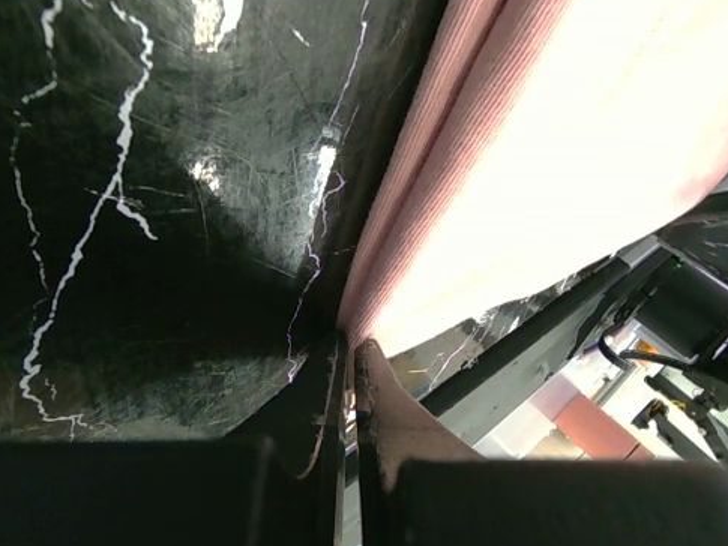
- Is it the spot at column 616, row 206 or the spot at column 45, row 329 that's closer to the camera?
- the spot at column 45, row 329
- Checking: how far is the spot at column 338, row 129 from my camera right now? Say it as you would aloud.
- ninety-nine millimetres
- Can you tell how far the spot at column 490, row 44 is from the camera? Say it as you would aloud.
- one hundred two millimetres
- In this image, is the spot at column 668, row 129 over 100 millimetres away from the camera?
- yep
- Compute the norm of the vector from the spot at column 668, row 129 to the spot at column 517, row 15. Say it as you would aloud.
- one hundred twenty-two millimetres
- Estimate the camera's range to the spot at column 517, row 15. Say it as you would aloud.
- ninety-nine millimetres
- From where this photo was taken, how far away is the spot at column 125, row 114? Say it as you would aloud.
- sixty-nine millimetres
